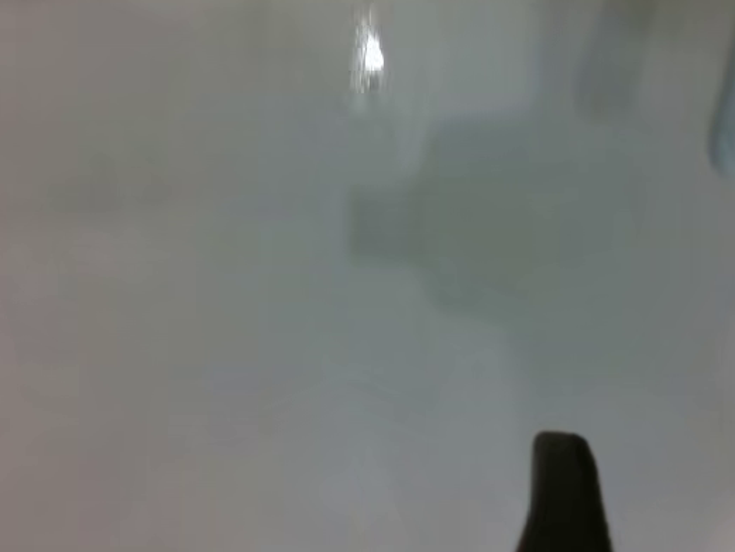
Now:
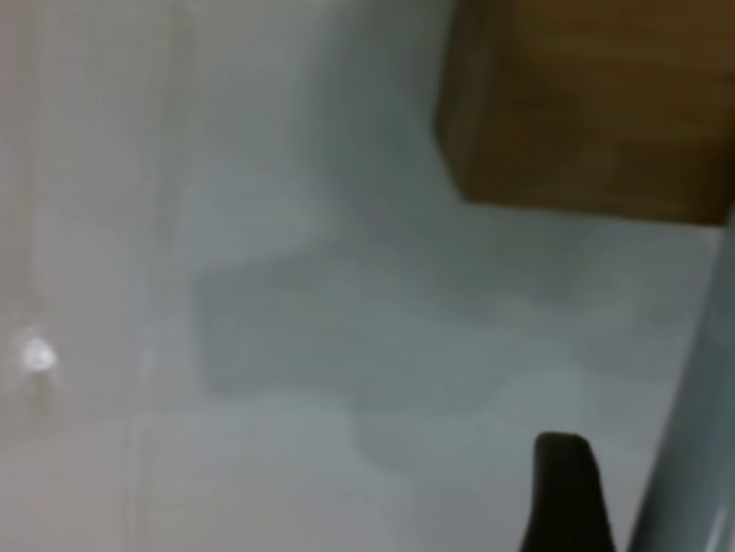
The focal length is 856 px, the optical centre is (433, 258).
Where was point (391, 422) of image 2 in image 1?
[554, 159]
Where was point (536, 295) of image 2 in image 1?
[649, 71]
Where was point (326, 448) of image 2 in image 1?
[513, 175]
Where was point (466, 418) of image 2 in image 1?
[602, 160]
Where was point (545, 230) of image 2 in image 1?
[654, 25]
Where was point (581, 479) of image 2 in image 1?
on the gripper
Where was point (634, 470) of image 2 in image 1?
[715, 211]
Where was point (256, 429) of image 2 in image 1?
[471, 157]
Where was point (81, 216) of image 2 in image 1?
[389, 4]
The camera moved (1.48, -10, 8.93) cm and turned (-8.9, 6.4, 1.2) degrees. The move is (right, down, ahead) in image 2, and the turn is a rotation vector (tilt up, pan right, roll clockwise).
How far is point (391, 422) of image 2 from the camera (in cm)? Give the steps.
In image 1: (554, 159)
Lens distortion: small
With the camera's turn undone = (554, 159) rotated by (8.9, -6.4, -1.2) degrees = (456, 21)
Parallax in y = 21 − 422 = -401 px
Pixels from centre = 21 − 258 = -237 px
Depth = (focal length × move down − pixels from centre × move ahead) ÷ parallax = (856 × (-10) − (-237) × 8.93) ÷ (-401) = (-8560 − (-2116.41)) ÷ (-401) = -6443.59 ÷ (-401) = 16.1 cm
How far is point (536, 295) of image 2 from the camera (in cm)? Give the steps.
In image 1: (649, 71)
Lens distortion: small
With the camera's turn undone = (649, 71) rotated by (8.9, -6.4, -1.2) degrees = (552, -72)
Parallax in y = -72 − 295 = -367 px
Pixels from centre = -72 − 258 = -330 px
Depth = (focal length × move down − pixels from centre × move ahead) ÷ parallax = (856 × (-10) − (-330) × 8.93) ÷ (-367) = (-8560 − (-2946.9)) ÷ (-367) = -5613.1 ÷ (-367) = 15.3 cm
